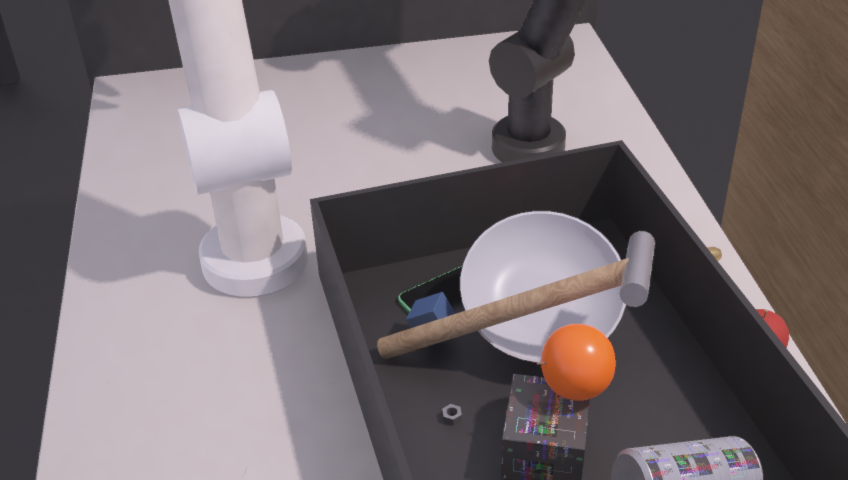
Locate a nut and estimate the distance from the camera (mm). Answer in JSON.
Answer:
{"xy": [452, 410], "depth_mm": 1122}

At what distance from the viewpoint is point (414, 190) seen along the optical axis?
1.264 meters

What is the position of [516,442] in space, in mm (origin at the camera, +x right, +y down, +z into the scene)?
(90, 197, 1017)

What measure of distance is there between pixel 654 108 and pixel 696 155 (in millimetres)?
270

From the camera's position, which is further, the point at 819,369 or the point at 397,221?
the point at 819,369

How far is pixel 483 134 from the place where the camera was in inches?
61.18

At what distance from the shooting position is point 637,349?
119.2 centimetres

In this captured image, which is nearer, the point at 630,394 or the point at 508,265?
the point at 630,394

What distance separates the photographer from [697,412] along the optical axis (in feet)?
3.662

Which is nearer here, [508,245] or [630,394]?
[630,394]

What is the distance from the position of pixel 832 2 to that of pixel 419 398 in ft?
3.222

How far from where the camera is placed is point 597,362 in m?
1.007

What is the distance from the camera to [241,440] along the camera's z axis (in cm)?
110.9

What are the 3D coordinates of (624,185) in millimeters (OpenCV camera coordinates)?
(252, -69, 1317)

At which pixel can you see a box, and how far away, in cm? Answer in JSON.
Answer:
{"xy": [542, 433], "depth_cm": 102.1}

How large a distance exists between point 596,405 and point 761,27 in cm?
104.1

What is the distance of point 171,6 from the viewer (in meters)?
1.152

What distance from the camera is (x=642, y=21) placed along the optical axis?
3.656 metres

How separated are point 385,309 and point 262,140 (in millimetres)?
251
